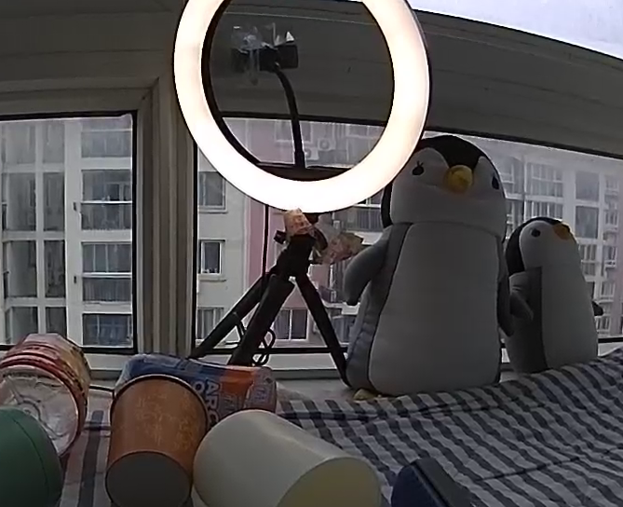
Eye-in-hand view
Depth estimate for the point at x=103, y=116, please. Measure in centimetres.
63.9

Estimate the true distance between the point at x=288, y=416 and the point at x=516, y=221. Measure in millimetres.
468

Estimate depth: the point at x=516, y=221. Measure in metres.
0.790

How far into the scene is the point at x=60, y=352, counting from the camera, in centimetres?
41.2

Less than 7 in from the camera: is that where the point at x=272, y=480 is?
no

